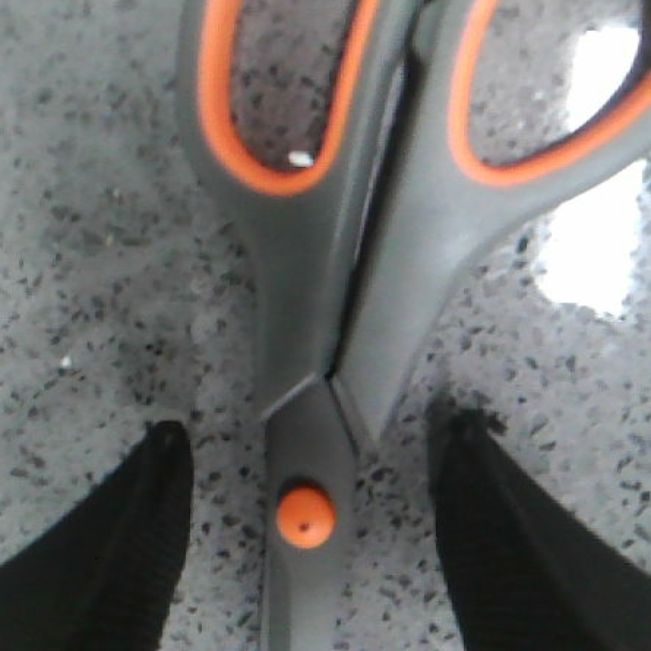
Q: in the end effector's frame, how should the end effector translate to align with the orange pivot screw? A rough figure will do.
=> Adjust 0 centimetres to the left and 1 centimetre down.
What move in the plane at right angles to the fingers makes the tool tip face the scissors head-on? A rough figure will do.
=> 1 centimetre to the right and 4 centimetres up to line up with the scissors.
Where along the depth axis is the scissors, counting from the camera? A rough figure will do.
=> Maybe 12 centimetres.
